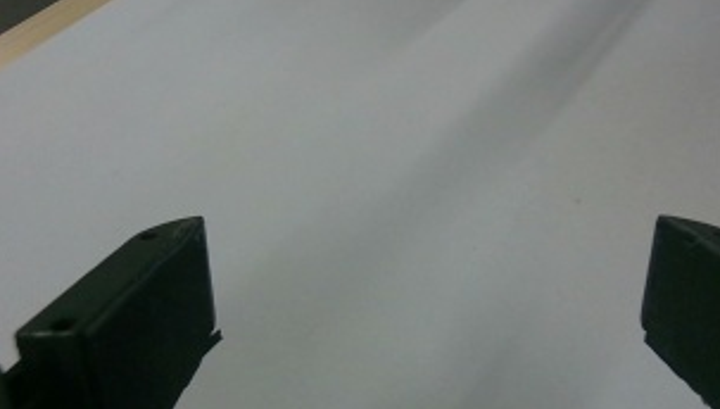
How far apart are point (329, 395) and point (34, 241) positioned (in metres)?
0.167

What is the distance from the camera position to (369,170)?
240mm

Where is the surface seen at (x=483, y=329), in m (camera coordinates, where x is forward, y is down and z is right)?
(0.184, 0.045, 0.045)

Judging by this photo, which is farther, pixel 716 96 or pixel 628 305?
pixel 716 96

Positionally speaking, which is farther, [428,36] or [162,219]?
[428,36]

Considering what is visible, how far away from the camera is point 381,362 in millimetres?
184

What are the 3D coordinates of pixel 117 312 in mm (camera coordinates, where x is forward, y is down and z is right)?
(69, 14, -32)

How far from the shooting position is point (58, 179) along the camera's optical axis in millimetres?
275

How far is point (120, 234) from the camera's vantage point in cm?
24.3

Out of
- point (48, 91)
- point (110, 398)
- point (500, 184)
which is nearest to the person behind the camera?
point (110, 398)

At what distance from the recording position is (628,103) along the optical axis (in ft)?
0.777

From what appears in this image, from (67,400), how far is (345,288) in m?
0.144

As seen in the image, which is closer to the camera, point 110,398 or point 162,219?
point 110,398

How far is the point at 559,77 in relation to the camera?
0.255 metres

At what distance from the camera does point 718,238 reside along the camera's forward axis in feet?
0.265

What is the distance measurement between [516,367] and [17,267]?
0.731 feet

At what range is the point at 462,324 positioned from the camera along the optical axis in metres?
0.187

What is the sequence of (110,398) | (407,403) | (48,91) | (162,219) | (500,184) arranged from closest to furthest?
(110,398) → (407,403) → (500,184) → (162,219) → (48,91)

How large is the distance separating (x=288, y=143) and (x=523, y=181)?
0.115m

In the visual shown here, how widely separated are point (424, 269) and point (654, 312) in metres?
0.115

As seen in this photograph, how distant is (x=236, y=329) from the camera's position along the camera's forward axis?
0.203 meters

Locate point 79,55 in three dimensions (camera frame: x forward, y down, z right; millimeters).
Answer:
(347, -97, -183)

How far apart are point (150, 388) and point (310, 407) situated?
113 mm
